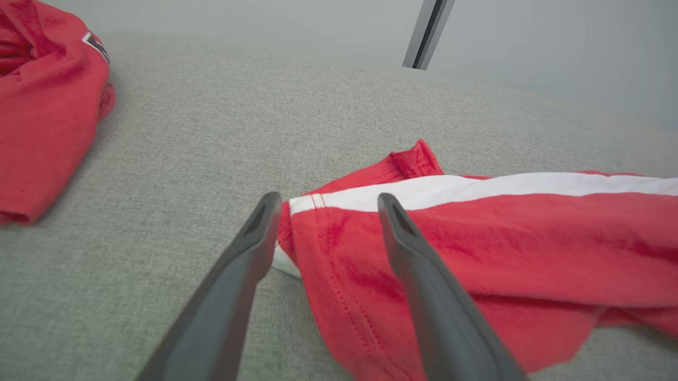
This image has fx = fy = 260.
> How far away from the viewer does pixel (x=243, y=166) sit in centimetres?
about 17.9 cm
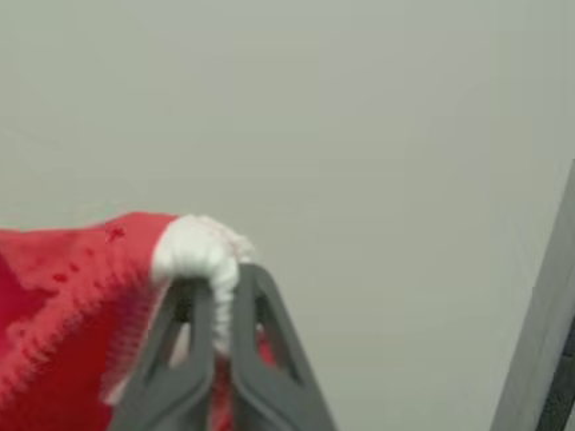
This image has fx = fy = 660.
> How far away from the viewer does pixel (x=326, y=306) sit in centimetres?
about 64.7 cm
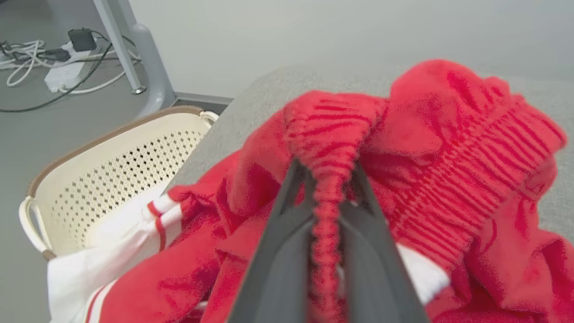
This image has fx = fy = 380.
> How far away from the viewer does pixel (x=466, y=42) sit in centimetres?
about 57.9 cm
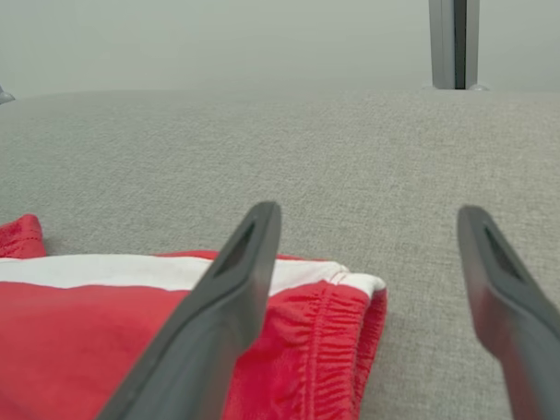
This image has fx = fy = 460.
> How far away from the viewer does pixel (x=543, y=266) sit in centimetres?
about 19.2 cm
